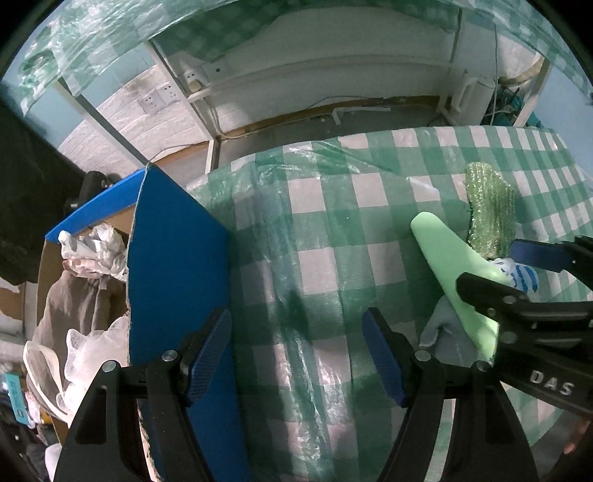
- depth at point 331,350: 0.15 metres.
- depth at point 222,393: 0.14 metres.
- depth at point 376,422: 0.13 metres.
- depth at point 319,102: 0.68 metres.
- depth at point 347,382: 0.14 metres.
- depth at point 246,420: 0.15 metres.
